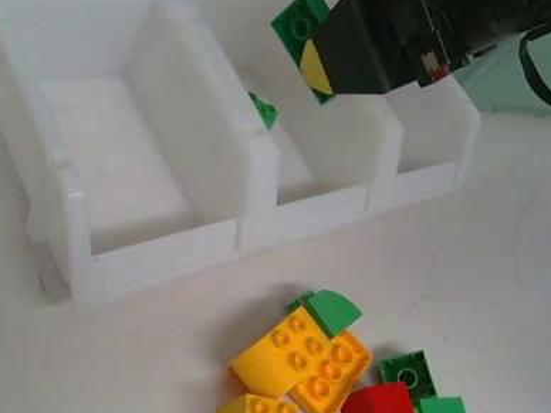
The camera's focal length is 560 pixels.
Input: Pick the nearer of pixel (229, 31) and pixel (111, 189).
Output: Pixel (111, 189)
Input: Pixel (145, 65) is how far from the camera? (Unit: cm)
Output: 38.9 cm
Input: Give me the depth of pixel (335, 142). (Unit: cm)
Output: 43.7 cm
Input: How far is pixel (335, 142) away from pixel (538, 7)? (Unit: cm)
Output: 18.6 cm
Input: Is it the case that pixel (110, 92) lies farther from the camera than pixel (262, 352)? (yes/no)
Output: Yes
